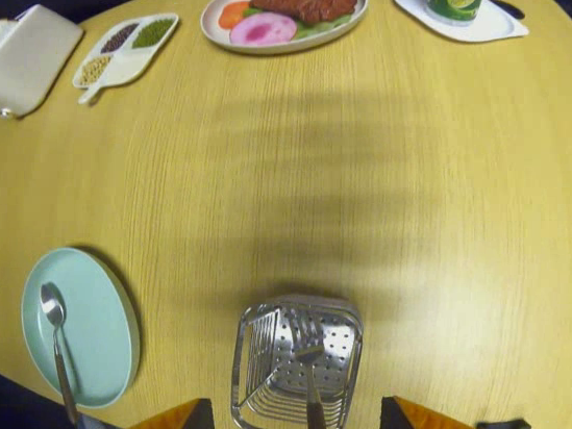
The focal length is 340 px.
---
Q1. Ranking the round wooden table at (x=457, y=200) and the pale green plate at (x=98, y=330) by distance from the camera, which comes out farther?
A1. The pale green plate

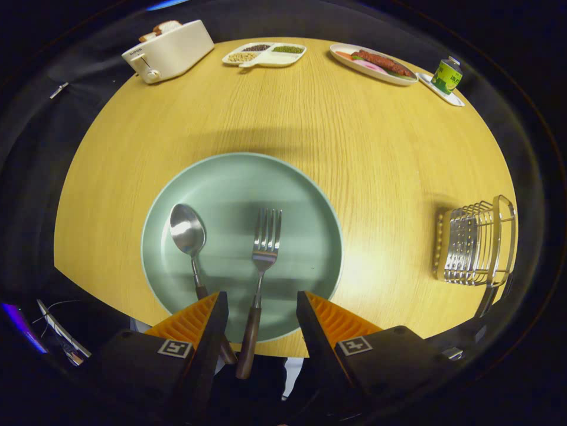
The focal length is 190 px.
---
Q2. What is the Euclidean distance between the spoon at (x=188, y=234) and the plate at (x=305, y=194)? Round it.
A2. 13 cm

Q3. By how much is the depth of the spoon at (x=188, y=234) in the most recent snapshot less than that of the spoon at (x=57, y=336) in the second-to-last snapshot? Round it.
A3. 15 cm

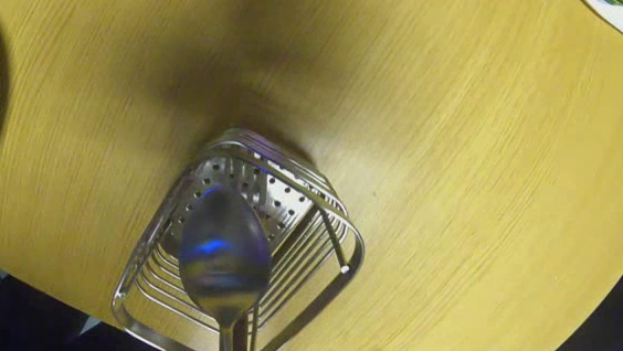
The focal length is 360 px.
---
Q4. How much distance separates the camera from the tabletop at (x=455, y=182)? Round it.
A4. 23 cm

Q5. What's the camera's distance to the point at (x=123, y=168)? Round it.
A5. 21 cm

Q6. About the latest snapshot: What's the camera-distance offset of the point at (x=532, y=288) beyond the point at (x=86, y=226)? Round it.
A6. 4 cm

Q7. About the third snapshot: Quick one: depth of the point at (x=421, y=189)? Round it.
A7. 23 cm

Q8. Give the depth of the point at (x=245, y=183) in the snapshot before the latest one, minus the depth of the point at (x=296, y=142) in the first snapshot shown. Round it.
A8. -12 cm

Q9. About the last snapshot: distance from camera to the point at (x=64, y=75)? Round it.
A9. 19 cm

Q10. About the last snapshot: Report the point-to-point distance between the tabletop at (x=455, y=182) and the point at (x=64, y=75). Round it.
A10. 27 cm

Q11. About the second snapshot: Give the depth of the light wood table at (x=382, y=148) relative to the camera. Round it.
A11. 22 cm

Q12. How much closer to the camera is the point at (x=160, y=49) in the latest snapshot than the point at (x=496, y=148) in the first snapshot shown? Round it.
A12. 7 cm

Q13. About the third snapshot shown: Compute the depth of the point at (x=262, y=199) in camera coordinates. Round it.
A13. 22 cm

